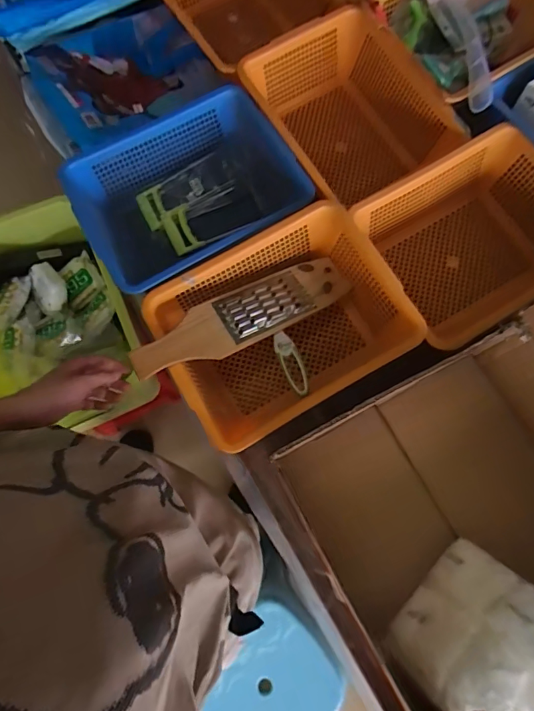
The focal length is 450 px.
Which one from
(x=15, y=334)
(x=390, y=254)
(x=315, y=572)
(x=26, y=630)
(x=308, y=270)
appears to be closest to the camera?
(x=26, y=630)

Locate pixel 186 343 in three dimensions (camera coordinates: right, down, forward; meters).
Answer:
(-0.123, -0.019, 0.691)

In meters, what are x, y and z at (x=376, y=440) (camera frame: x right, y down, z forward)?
(0.186, 0.144, 0.761)

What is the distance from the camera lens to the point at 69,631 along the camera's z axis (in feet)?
0.75

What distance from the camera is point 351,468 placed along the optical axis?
76.6 cm

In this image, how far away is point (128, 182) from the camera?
87.3 cm

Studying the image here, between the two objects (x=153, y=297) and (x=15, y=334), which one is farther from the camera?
(x=15, y=334)

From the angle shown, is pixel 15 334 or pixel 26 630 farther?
pixel 15 334

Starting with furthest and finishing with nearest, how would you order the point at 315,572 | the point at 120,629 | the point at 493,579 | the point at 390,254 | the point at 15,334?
the point at 15,334 → the point at 390,254 → the point at 315,572 → the point at 493,579 → the point at 120,629

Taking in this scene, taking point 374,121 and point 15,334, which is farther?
point 15,334

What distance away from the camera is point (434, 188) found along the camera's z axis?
82.6 cm

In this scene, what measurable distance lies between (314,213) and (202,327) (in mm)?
265

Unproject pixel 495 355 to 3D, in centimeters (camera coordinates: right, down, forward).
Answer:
(37.4, -0.1, 73.7)

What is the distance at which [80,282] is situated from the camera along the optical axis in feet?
3.70

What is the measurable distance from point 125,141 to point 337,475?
69.0 centimetres

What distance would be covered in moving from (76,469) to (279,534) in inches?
29.43

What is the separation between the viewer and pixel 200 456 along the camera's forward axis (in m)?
1.46

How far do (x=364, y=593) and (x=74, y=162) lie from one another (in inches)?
34.91

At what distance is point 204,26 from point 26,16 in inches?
15.47

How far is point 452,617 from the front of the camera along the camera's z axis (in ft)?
1.98

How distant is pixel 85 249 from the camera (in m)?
1.16

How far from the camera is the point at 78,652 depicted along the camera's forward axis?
22.1 cm

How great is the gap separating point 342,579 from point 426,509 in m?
0.18
